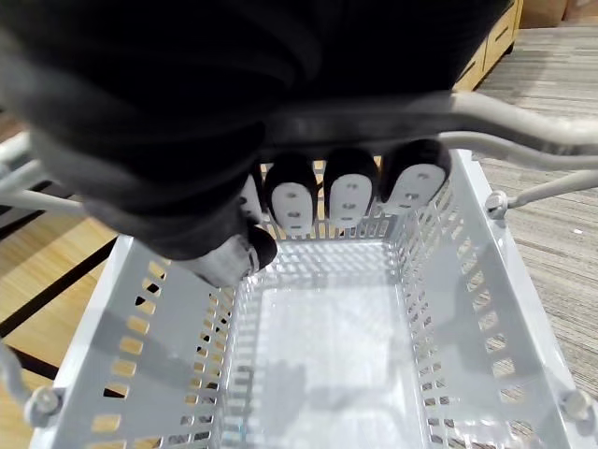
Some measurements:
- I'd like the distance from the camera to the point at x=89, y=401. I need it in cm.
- 14.2 cm.
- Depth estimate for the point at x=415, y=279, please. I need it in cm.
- 31.0 cm.
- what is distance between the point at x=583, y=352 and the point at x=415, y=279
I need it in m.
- 0.563 m.
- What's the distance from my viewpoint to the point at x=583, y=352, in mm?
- 564 mm.
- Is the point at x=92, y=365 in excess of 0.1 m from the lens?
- Yes.
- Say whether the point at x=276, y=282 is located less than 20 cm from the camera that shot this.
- No.
